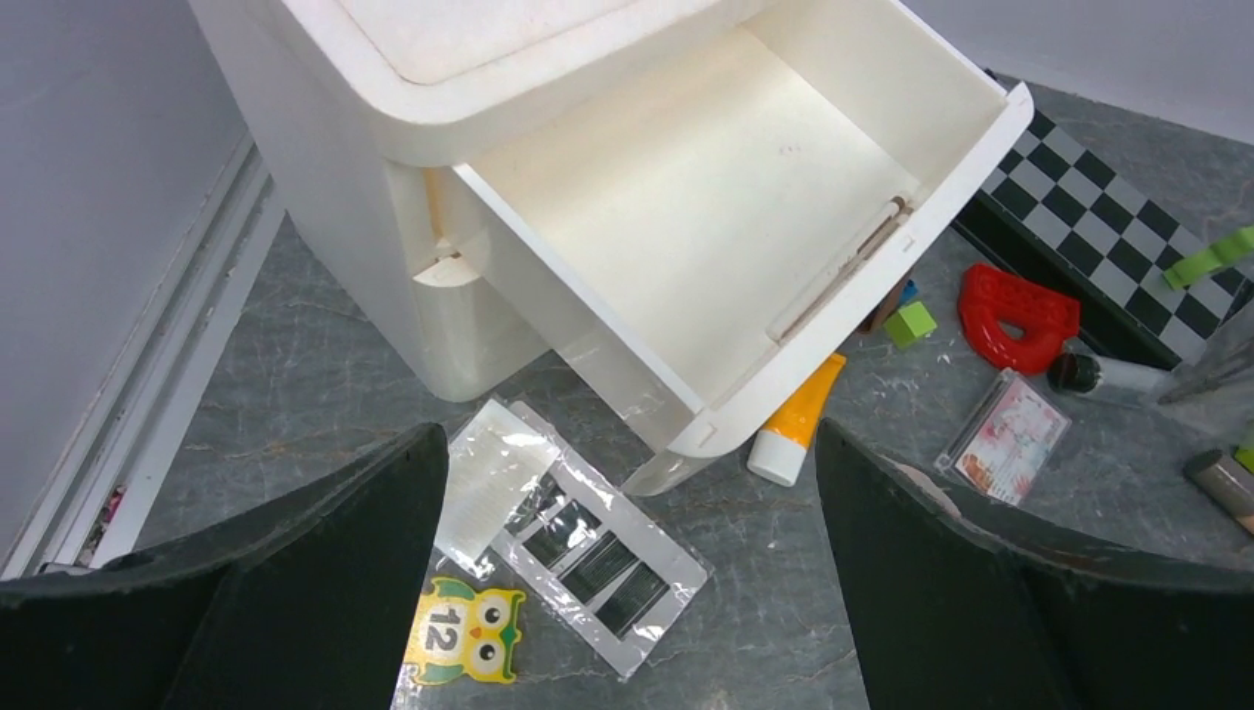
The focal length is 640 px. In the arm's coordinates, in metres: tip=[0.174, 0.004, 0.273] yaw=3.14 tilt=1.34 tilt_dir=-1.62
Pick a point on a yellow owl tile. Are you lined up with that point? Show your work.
Yellow owl tile: at (463, 635)
Spot straight below the gripper: (549, 578)
Offset right in the image ≈ -0.046 m
Offset up in the image ≈ -0.033 m
Image right, in the arm's axes = (cos(yaw), sin(yaw)) = (cos(3.14), sin(3.14)) = (-1.000, 0.002)
Image up, in the arm's axes = (-sin(yaw), cos(yaw)) = (-0.002, -1.000)
Move = offset right × image right + offset up × image up = -0.046 × (-1.000, 0.002) + (-0.033) × (-0.002, -1.000) = (0.046, 0.033) m
New position = tip + move = (0.174, 0.004) + (0.046, 0.033) = (0.220, 0.037) m
Distance to move = √(0.046² + 0.033²) = 0.057 m
Lined up (within 0.02 m)? 0.057 ≥ 0.02, so no
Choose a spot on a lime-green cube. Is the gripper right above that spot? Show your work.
Lime-green cube: at (911, 321)
Spot straight below the gripper: (549, 578)
Offset right in the image ≈ 0.266 m
Offset up in the image ≈ 0.188 m
Image right, in the arm's axes = (cos(yaw), sin(yaw)) = (cos(3.14), sin(3.14)) = (-1.000, 0.002)
Image up, in the arm's axes = (-sin(yaw), cos(yaw)) = (-0.002, -1.000)
Move = offset right × image right + offset up × image up = 0.266 × (-1.000, 0.002) + 0.188 × (-0.002, -1.000) = (-0.266, -0.187) m
New position = tip + move = (0.174, 0.004) + (-0.266, -0.187) = (-0.092, -0.183) m
Distance to move = √((-0.266)² + (-0.187)²) = 0.325 m
Lined up (within 0.02 m)? 0.325 ≥ 0.02, so no
